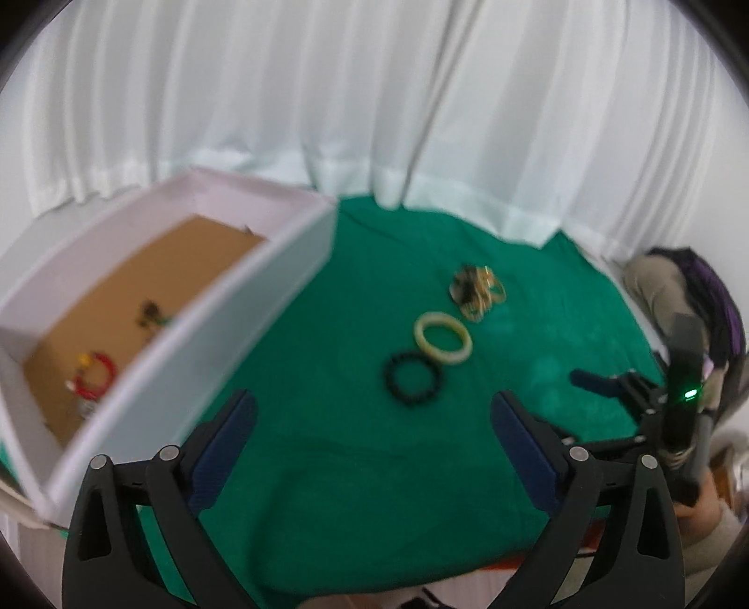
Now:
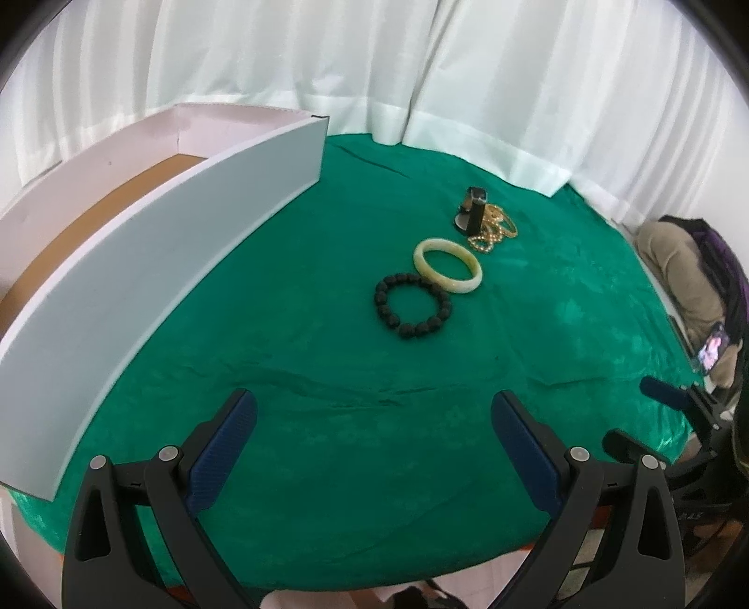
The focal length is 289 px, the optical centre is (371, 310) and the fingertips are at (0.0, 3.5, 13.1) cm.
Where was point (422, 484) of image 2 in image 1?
[424, 514]
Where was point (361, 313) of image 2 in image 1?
[372, 387]
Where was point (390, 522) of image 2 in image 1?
[401, 540]
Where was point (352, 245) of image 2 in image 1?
[363, 324]
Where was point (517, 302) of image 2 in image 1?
[503, 366]
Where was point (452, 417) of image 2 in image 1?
[446, 466]
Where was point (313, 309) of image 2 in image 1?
[336, 385]
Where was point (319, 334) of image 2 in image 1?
[342, 406]
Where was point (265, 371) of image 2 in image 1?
[304, 438]
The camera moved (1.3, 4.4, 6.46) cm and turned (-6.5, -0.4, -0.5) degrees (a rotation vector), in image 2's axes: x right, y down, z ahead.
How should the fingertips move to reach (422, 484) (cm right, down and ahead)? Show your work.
Match in image 1: (424, 514)
Lens distortion: too large to triangulate
Estimated depth ≈ 15.5 cm
Right of the camera ≈ 3.2 cm
Down from the camera ≈ 10.9 cm
From the fingertips = (right, down, depth) − fingertips = (3.2, 10.9, 15.5) − (0.0, 3.5, 13.1) = (3.2, 7.4, 2.4) cm
Between the fingers? no
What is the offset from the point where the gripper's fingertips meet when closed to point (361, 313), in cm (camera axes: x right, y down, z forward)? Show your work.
Match in image 1: (372, 387)
Lens distortion: small
Corrected for the turn = (372, 387) rotated by (6.5, 0.4, 0.5) degrees = (373, 353)
Disparity in y = 353 − 313 = 40 px
Pixels from centre = 353 − 310 = 43 px
Depth = (focal length × move down − pixels from centre × move ahead) ÷ disparity = (289 × 4.4 − 43 × 6.46) ÷ 40 = (1271.6 − 277.78) ÷ 40 = 993.82 ÷ 40 = 24.8 cm
Right of the camera = (x − centre x) × depth ÷ focal length = (361 − 371) × 24.8 ÷ 289 = -0.9 cm
Down from the camera = (y − centre y) × depth ÷ focal length = (313 − 310) × 24.8 ÷ 289 = 0.3 cm
From the fingertips = (right, down, depth) − fingertips = (-0.9, 0.3, 24.8) − (0.0, 3.5, 13.1) = (-0.9, -3.2, 11.7) cm
Between the fingers? no
